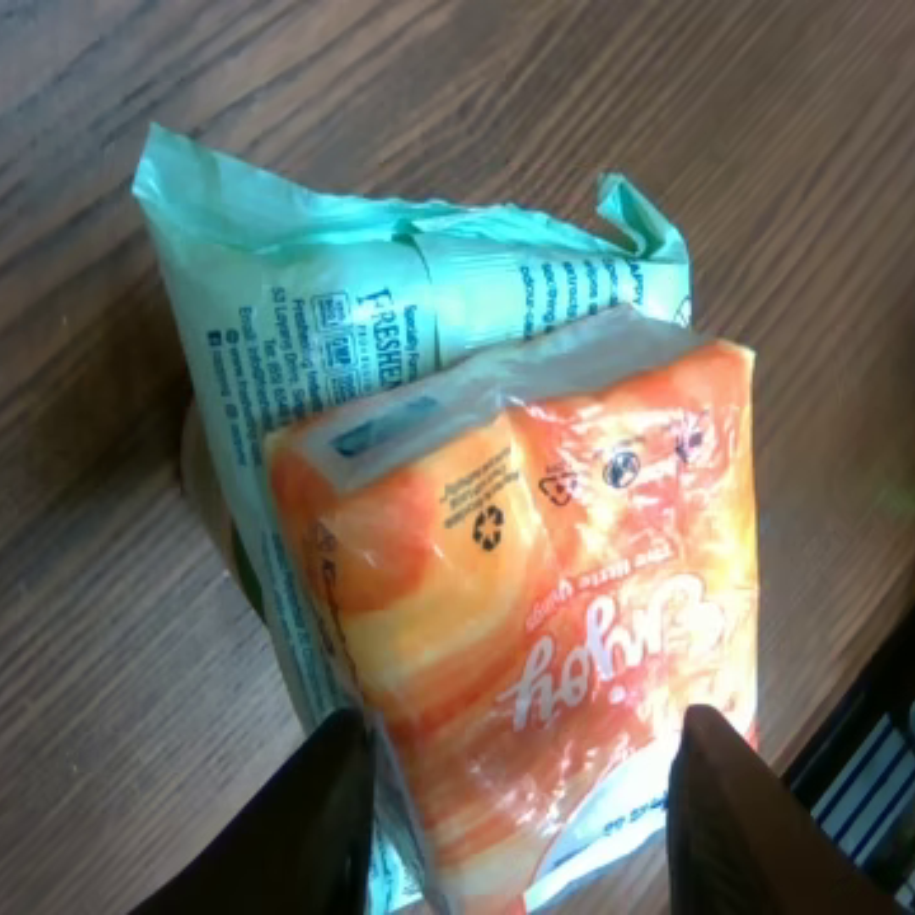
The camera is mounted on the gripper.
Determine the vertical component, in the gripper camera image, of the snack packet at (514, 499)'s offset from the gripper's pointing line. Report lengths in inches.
Relative to where the jaws point in the wrist view, the snack packet at (514, 499) is 1.2 inches up.
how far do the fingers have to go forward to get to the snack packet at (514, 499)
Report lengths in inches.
Counting only the direction the gripper points, the snack packet at (514, 499) is ahead of the jaw tips by 0.2 inches.
